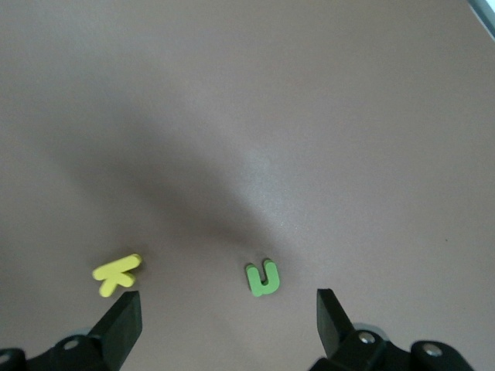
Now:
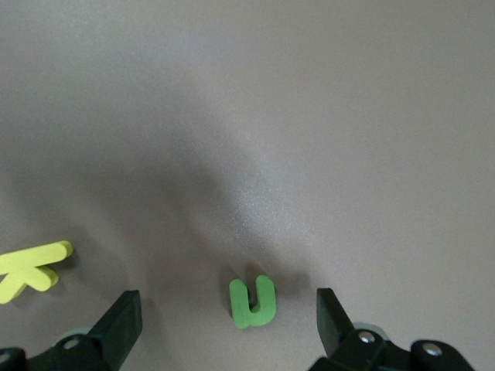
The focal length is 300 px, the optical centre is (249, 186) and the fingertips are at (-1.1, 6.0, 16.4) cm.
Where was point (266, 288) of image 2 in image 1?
[271, 268]
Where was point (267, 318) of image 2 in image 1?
[275, 288]
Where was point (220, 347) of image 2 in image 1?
[245, 311]
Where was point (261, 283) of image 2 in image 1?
[267, 265]
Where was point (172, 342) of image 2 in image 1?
[212, 310]
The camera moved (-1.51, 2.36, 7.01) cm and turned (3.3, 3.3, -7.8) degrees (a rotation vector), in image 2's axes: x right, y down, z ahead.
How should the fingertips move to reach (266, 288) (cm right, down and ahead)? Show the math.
In image 1: (271, 268)
Lens distortion: small
Corrected for the turn = (271, 268) rotated by (-3.3, -3.3, 7.8) degrees = (241, 288)
Shift in x = 241 − 266 = -25 px
Pixels from centre = 241 − 249 = -8 px
Depth = (focal length × move right − pixels from centre × move ahead) / shift = (300 × (-1.51) − (-8) × 7.01) / (-25) = (-453 − (-56.08)) / (-25) = -396.92 / (-25) = 15.9 cm
Right of the camera = (x − centre x) × depth / focal length = (266 − 249) × 15.9 / 300 = 0.9 cm
Down from the camera = (y − centre y) × depth / focal length = (288 − 186) × 15.9 / 300 = 5.4 cm
Offset = (right, down, depth) − fingertips = (0.9, 5.4, 15.9) − (-1.1, 6.0, 16.4) = (2.0, -0.6, -0.5) cm
Is that point where the fingertips would close? maybe
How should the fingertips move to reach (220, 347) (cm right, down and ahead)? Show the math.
In image 1: (245, 311)
Lens distortion: small
Corrected for the turn = (245, 311) rotated by (-3.3, -3.3, 7.8) degrees = (209, 329)
Shift in y = 329 − 347 = -18 px
Pixels from centre = 329 − 186 = 143 px
Depth = (focal length × move down − pixels from centre × move ahead) / shift = (300 × 2.36 − 143 × 7.01) / (-18) = (708 − 1002.43) / (-18) = -294.43 / (-18) = 16.4 cm
Right of the camera = (x − centre x) × depth / focal length = (220 − 249) × 16.4 / 300 = -1.6 cm
Down from the camera = (y − centre y) × depth / focal length = (347 − 186) × 16.4 / 300 = 8.8 cm
Offset = (right, down, depth) − fingertips = (-1.6, 8.8, 16.4) − (-1.1, 6.0, 16.4) = (-0.5, 2.8, 0.0) cm
Is that point where the fingertips would close? no
